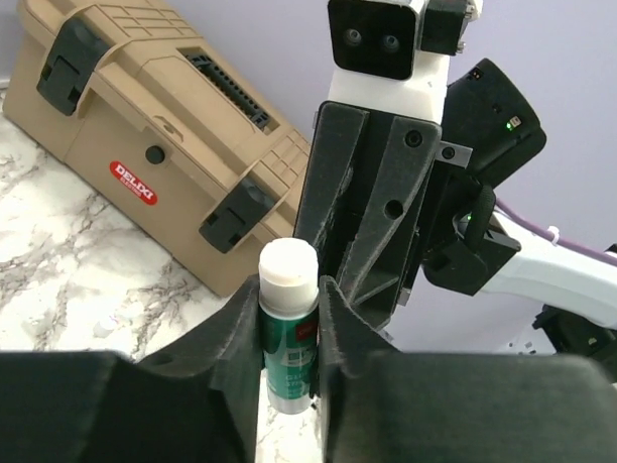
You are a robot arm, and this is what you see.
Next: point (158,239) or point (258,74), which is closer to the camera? point (158,239)
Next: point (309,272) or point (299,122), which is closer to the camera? point (309,272)
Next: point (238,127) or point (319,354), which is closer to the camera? point (319,354)
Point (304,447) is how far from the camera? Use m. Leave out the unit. 0.551
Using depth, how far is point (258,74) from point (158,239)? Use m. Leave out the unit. 0.336
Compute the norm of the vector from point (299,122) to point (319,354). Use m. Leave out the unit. 0.634
